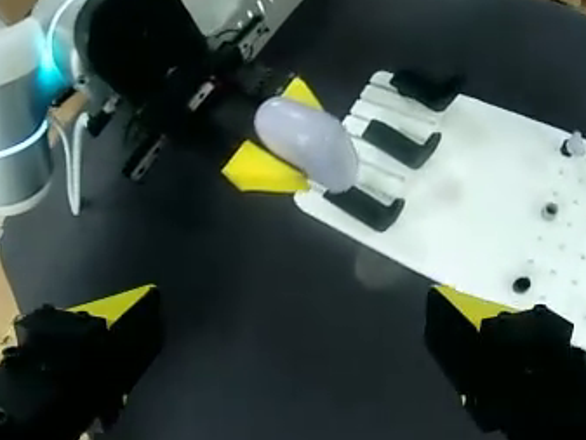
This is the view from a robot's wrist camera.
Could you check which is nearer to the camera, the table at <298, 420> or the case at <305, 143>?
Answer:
The case.
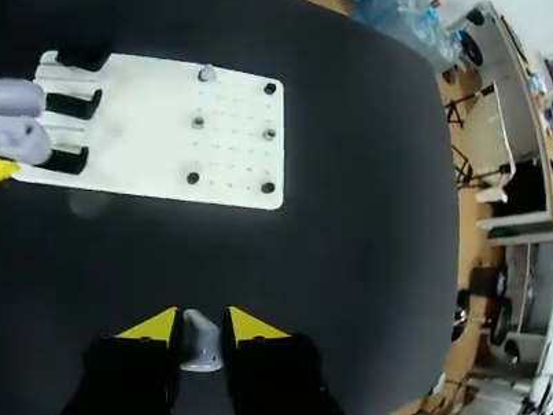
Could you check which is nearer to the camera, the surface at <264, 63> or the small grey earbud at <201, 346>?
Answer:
The small grey earbud at <201, 346>.
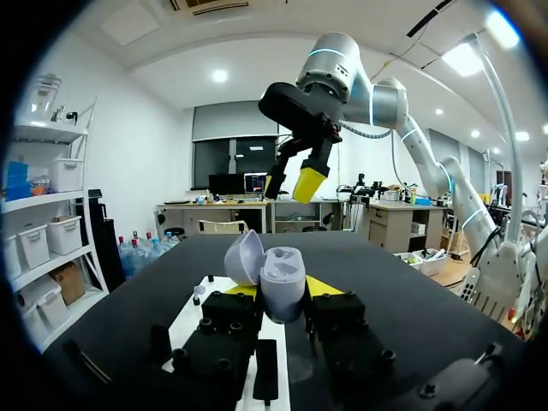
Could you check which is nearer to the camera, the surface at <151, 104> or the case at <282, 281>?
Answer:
The case at <282, 281>.
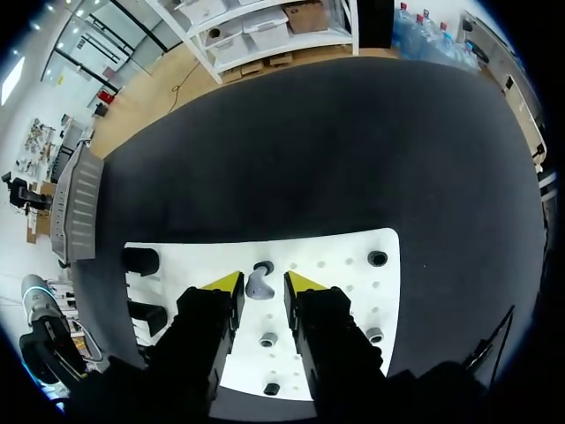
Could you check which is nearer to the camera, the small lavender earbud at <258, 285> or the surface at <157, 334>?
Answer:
The small lavender earbud at <258, 285>.
